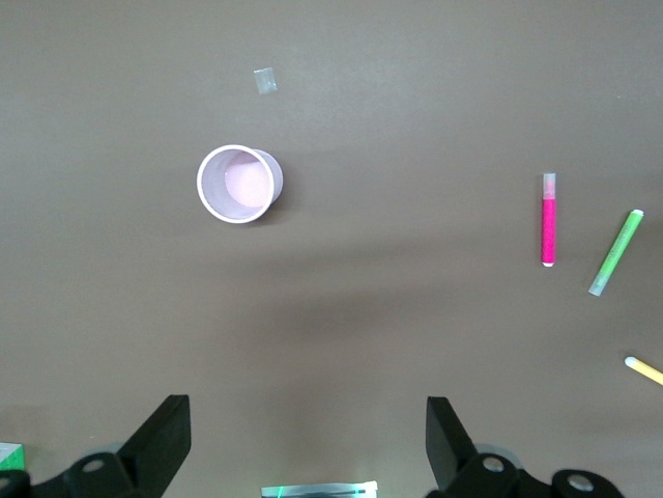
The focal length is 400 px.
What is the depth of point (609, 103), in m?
0.526
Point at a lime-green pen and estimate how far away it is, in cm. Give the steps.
Location: (636, 215)
Endpoints: (592, 294), (639, 210)
Apparent size = √((639 − 592)² + (294 − 210)²) = 96 px
Physical size ≈ 13.1 cm
Distance from the camera = focal length × physical size / apparent size = 400 × 13.1 / 96 = 54.6 cm
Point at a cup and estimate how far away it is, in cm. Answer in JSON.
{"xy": [240, 178], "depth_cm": 55.1}
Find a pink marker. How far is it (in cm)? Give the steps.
Location: (549, 178)
Endpoints: (547, 266), (549, 173)
Apparent size = √((549 − 547)² + (266 − 173)²) = 93 px
Physical size ≈ 13.0 cm
Distance from the camera = focal length × physical size / apparent size = 400 × 13.0 / 93 = 55.9 cm
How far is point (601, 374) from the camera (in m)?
0.615
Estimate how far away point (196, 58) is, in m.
0.523
